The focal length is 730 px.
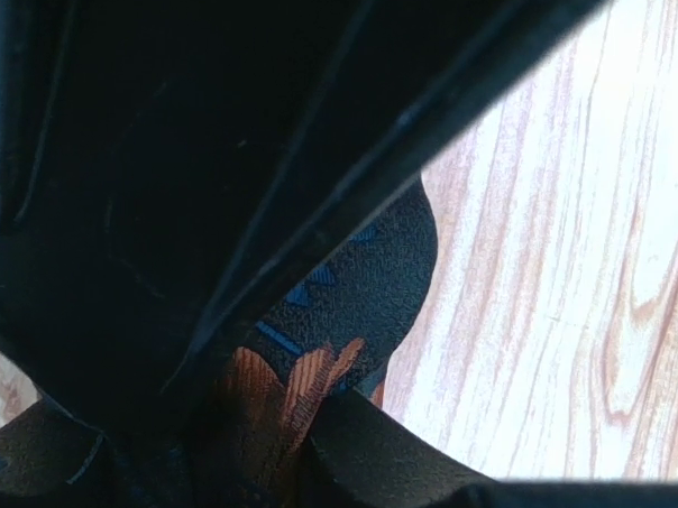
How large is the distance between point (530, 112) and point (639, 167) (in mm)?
27

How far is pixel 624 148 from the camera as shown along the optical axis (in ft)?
0.557

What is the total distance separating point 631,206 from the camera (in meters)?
0.172

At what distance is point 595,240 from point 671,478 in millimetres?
62

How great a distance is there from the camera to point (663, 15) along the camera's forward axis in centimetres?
16.8

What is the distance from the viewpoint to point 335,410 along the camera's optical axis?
0.307 feet

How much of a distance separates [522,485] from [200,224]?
1.34 inches

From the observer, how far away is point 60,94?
4.8 cm

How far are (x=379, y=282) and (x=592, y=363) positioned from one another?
0.260 feet

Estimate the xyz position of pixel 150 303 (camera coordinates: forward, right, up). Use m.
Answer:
(0.066, -0.018, -0.005)

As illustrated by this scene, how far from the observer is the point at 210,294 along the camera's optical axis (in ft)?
0.218

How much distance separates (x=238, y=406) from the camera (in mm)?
93

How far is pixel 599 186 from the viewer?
17.0 cm

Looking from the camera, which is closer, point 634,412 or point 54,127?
point 54,127

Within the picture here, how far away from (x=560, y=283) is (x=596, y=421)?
0.107 feet

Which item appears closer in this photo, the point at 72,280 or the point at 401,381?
the point at 72,280

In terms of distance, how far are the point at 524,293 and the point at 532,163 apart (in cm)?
2.9

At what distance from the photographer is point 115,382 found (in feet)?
0.246

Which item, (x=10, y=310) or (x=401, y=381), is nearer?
(x=10, y=310)

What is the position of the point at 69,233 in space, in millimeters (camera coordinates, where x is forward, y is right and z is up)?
(59, -23, 2)

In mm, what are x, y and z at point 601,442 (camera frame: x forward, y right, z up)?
(177, 57, -42)
